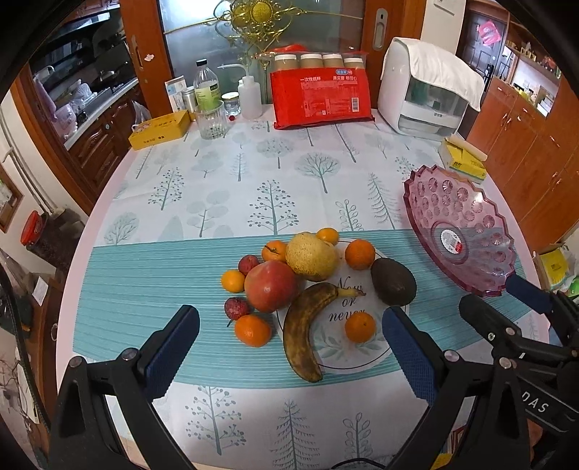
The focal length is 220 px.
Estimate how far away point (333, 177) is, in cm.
42.3
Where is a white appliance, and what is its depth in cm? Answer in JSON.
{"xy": [427, 89], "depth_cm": 39.3}
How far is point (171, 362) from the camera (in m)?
0.08
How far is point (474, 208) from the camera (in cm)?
34.4
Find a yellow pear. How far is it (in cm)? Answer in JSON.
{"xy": [312, 258], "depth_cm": 26.4}
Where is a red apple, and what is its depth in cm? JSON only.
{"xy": [272, 283], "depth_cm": 25.2}
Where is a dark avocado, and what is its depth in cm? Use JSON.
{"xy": [393, 280], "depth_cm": 26.5}
